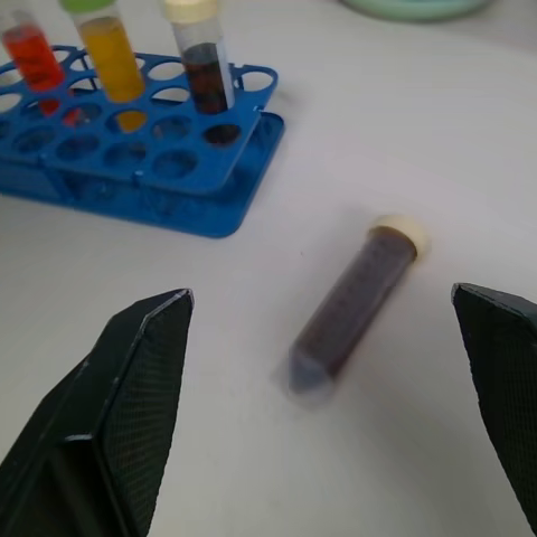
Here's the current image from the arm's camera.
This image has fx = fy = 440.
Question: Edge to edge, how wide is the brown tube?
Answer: 2.8 centimeters

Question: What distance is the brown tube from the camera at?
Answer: 23.0 centimeters

